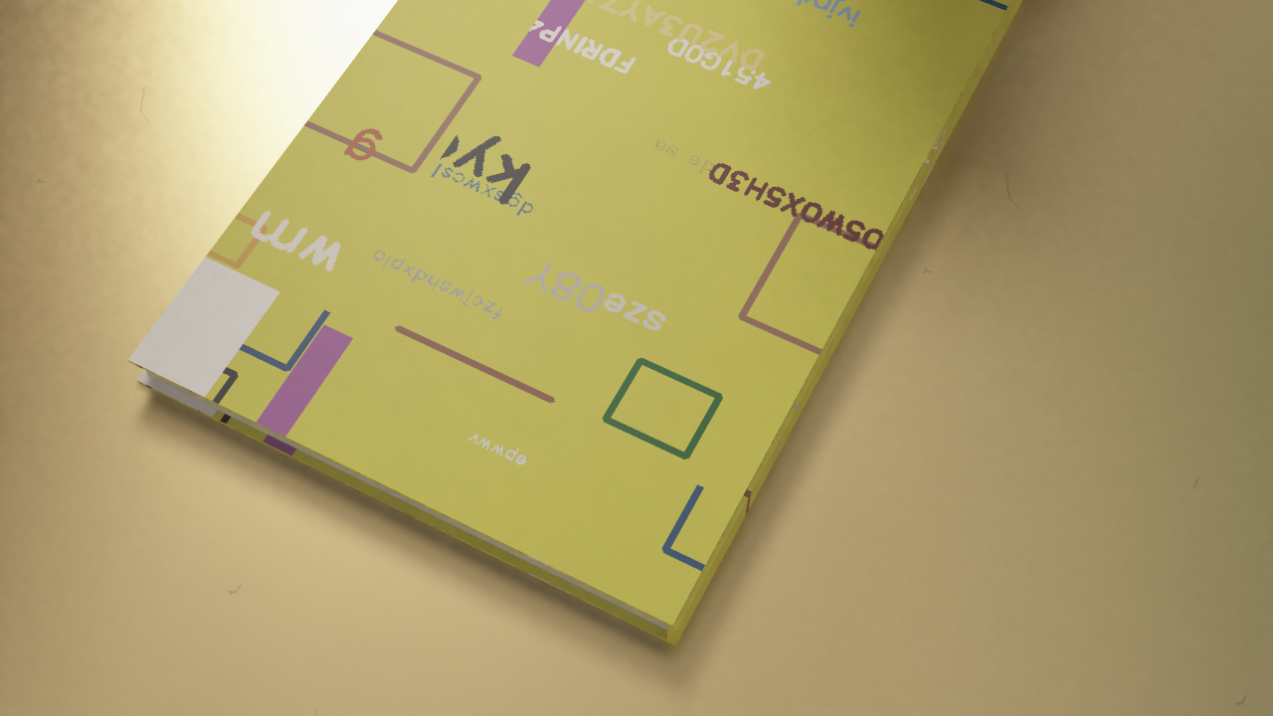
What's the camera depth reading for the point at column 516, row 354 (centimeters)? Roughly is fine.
roughly 41 cm
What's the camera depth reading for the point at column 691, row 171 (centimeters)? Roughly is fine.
roughly 43 cm
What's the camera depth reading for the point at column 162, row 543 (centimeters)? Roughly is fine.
roughly 40 cm
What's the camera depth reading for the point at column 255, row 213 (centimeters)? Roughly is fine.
roughly 43 cm
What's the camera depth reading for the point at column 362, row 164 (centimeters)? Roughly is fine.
roughly 43 cm
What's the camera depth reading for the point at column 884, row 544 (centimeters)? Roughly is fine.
roughly 40 cm
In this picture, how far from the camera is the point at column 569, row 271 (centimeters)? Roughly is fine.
roughly 42 cm
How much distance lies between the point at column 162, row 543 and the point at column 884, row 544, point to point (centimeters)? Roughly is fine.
roughly 15 cm
